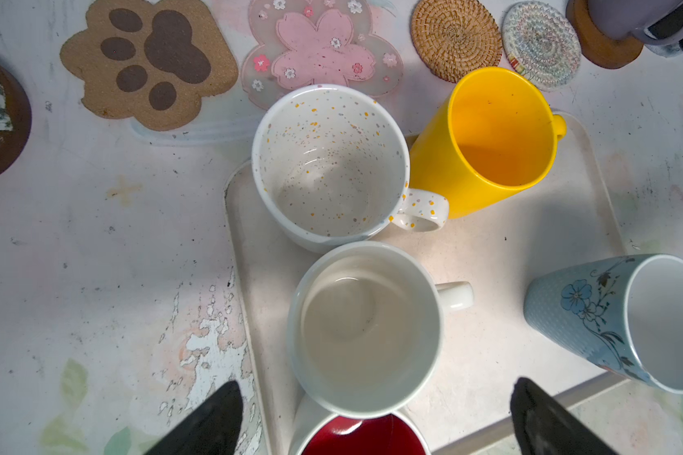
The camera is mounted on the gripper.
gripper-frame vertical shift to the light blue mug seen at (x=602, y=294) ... down by 3.8 centimeters
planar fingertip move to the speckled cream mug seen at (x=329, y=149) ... left by 4.0 centimeters and up by 3.6 centimeters
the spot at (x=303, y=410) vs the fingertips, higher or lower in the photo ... lower
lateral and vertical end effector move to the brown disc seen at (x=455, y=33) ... right by 8.5 centimeters and up by 12.7 centimeters
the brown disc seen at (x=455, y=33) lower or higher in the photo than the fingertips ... higher
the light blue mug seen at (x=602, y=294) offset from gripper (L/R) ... right by 15.6 centimeters
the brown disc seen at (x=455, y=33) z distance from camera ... 30.0 centimeters
